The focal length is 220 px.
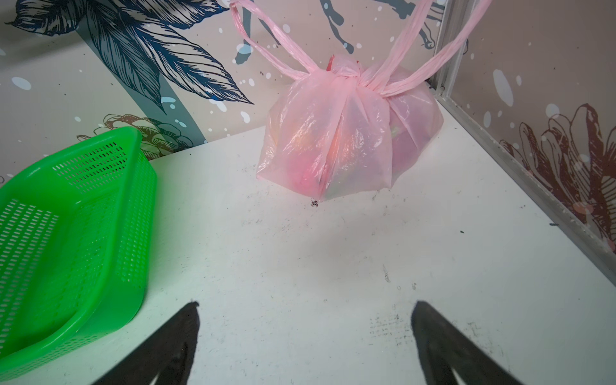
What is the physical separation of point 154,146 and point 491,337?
683mm

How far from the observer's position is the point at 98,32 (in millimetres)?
363

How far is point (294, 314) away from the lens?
0.892ft

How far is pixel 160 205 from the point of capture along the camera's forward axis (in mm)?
435

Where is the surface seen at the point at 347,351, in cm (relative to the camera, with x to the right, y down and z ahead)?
(4.5, 16.9, 24.0)

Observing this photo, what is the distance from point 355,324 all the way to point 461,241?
0.556 feet

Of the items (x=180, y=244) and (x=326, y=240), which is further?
(x=180, y=244)

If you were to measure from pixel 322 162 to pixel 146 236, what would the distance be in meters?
0.323

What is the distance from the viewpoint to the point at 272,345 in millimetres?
258

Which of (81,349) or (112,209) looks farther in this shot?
(112,209)

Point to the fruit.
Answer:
[334, 148]

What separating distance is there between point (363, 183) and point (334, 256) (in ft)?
0.351

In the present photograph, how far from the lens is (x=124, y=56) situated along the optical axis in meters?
0.395

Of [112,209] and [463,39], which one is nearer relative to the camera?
[463,39]

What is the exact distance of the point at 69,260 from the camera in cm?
40.0

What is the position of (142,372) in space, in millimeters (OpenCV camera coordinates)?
(-48, 50, 62)

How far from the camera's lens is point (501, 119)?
1.260 ft

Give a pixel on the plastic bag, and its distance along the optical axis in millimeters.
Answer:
(299, 133), 293 millimeters

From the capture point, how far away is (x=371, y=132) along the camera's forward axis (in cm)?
28.1
